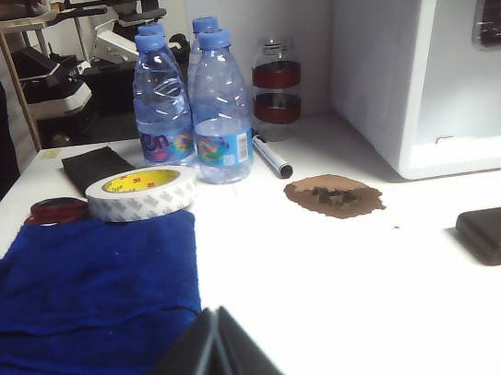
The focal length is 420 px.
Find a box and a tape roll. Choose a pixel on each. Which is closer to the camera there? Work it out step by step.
Box: at (481, 232), depth ≈ 33.6 cm
Tape roll: at (141, 193), depth ≈ 40.8 cm
Comparison: 33.6 < 40.8
Closer: box
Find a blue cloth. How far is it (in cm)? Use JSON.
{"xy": [58, 308], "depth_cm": 32.5}
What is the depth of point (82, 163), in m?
0.571
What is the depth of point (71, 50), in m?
3.648
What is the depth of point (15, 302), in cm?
33.5
